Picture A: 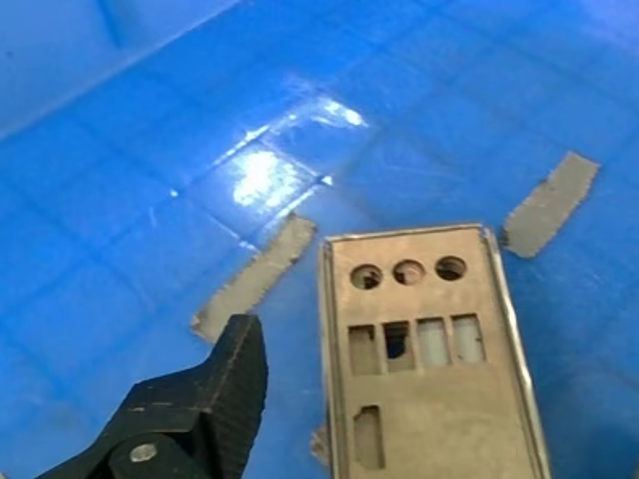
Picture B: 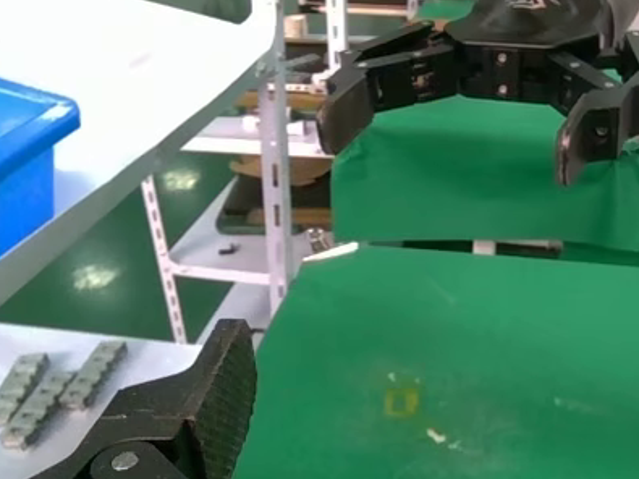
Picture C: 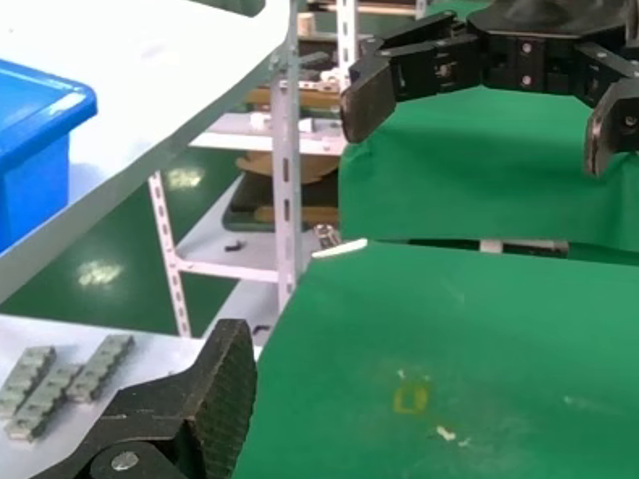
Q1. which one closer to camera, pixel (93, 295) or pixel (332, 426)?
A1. pixel (332, 426)

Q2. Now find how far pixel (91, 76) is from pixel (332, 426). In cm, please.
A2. 35.7

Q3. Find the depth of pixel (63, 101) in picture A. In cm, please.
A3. 25.9

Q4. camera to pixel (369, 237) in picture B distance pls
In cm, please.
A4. 146.0

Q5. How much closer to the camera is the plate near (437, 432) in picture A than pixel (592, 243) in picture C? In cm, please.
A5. 118.1

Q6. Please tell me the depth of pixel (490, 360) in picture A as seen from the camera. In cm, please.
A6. 15.6

